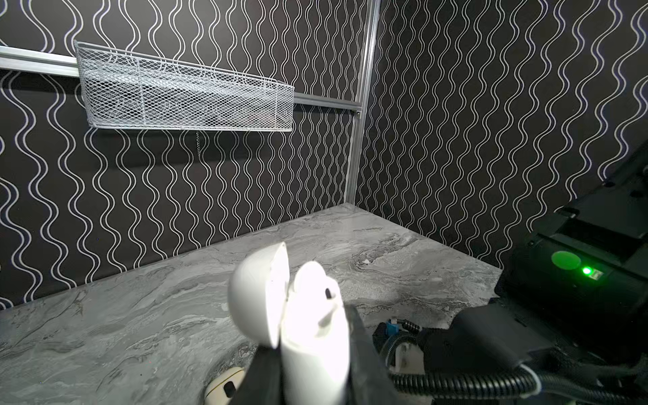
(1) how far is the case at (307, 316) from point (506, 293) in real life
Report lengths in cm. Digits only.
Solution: 22.8
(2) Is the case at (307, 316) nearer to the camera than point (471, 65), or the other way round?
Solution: case at (307, 316)
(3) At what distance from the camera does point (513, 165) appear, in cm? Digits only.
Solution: 62.9
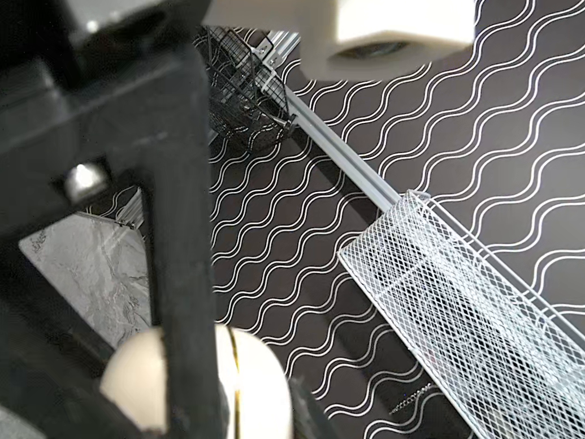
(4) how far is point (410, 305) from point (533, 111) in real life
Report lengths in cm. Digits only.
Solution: 30.8
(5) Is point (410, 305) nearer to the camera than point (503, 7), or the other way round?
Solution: point (410, 305)
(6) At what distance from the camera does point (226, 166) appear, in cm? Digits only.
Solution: 73.7
